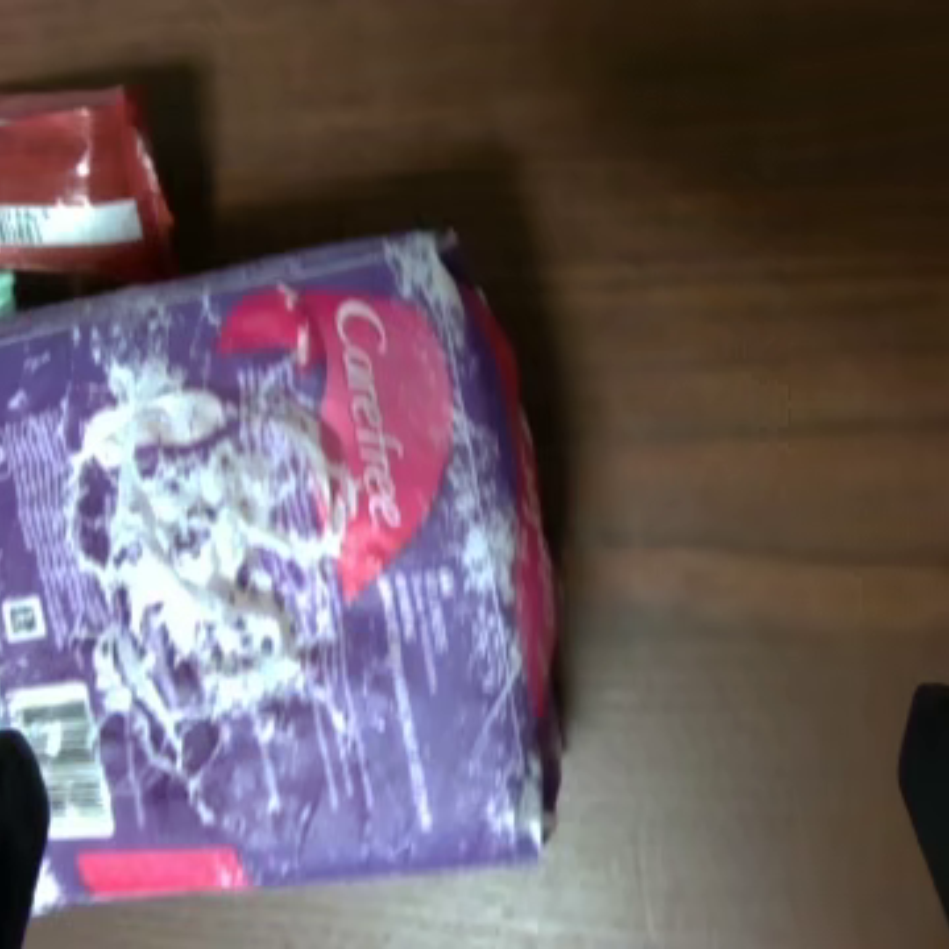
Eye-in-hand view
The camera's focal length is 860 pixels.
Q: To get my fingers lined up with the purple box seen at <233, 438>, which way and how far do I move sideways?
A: Left 0.039 m.
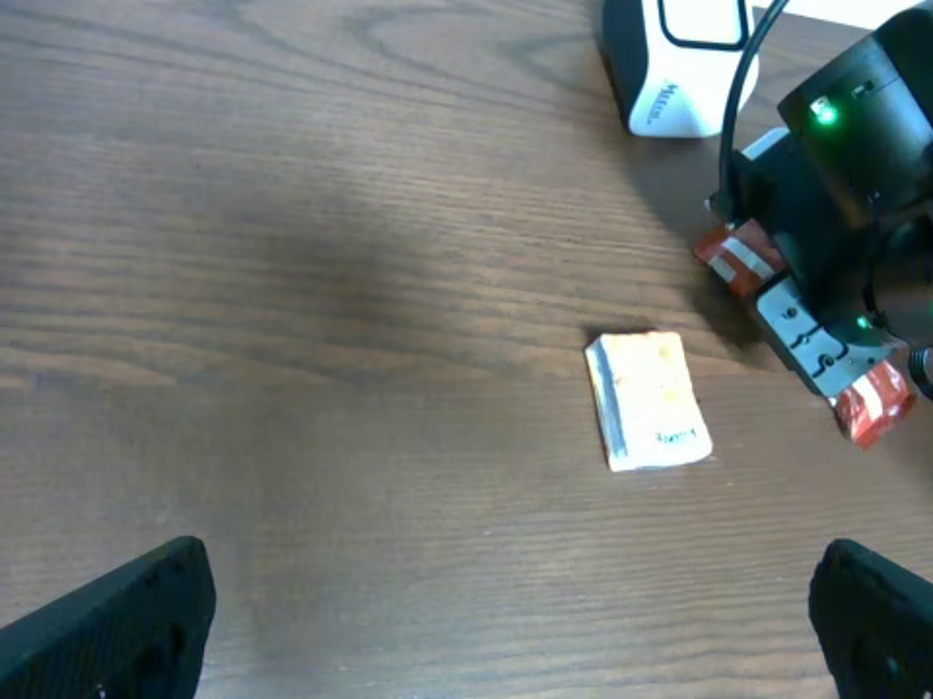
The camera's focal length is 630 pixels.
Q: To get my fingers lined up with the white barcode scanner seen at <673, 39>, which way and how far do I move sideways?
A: Right 0.104 m.
